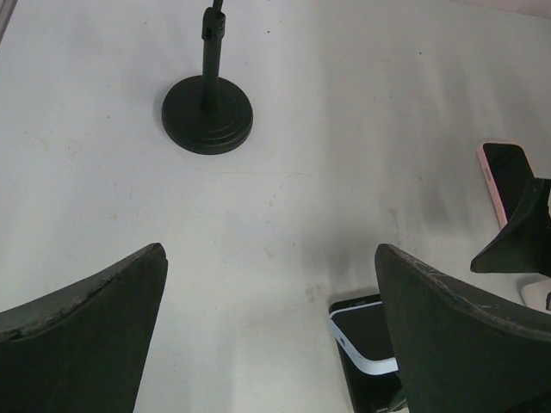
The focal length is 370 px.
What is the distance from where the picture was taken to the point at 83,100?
1.459 ft

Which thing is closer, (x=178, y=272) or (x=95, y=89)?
(x=178, y=272)

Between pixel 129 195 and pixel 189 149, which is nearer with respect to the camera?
pixel 129 195

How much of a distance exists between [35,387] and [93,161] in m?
0.393

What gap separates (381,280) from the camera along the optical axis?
0.140 meters

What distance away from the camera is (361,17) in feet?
1.981

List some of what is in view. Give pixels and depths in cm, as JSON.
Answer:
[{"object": "pink-cased phone", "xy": [506, 176], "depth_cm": 51.3}]

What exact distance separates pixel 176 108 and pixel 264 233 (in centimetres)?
18.5

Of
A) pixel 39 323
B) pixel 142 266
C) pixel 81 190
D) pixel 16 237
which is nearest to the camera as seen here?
pixel 39 323

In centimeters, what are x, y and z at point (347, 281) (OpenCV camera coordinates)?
(8.1, 8.5, 41.8)

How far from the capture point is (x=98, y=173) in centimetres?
41.1

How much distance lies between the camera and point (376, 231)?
0.451 meters

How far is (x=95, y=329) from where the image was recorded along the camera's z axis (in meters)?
0.090

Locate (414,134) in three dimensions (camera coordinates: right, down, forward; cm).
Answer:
(19.7, -10.2, 52.4)

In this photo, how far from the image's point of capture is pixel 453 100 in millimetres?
567

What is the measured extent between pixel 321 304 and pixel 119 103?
1.114 feet

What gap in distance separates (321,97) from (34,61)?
0.371 metres

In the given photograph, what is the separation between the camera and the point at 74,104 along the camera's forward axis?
1.443 ft
